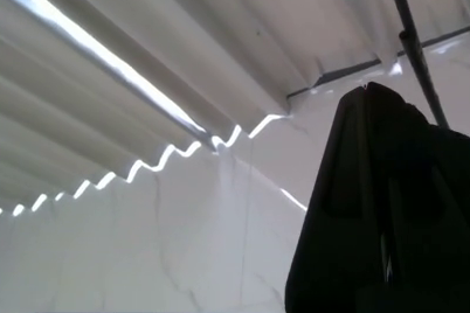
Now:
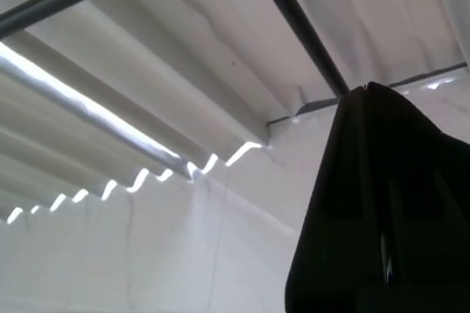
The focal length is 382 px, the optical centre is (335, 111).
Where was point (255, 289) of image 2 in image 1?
[287, 239]
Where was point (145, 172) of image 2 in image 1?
[171, 148]
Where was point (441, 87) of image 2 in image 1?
[449, 50]
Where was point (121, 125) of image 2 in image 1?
[153, 96]
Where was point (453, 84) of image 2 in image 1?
[460, 46]
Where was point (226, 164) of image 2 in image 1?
[249, 136]
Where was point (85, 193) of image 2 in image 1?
[113, 175]
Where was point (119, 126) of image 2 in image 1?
[152, 97]
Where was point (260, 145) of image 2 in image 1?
[281, 116]
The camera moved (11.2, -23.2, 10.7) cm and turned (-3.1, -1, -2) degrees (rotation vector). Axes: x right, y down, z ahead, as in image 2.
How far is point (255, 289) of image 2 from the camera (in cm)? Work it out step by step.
In image 1: (287, 239)
Lens distortion: small
With the camera's turn undone = (287, 239) rotated by (3.1, 1, 2) degrees = (290, 215)
Parallax in y = 215 - 289 = -74 px
Pixels from centre = 215 - 111 = 104 px
Depth = (focal length * move down - pixels from centre * move ahead) / parallax = (382 * (-23.2) - 104 * 10.7) / (-74) = (-8862.4 - 1112.8) / (-74) = -9975.2 / (-74) = 134.8 cm
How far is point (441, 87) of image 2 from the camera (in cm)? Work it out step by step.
In image 1: (449, 50)
Lens distortion: small
With the camera's turn undone = (449, 50) rotated by (3.1, 1, 2) degrees = (460, 32)
Parallax in y = 32 - 87 = -55 px
Pixels from centre = 32 - 111 = -79 px
Depth = (focal length * move down - pixels from centre * move ahead) / parallax = (382 * (-23.2) - (-79) * 10.7) / (-55) = (-8862.4 - (-845.3)) / (-55) = -8017.1 / (-55) = 145.8 cm
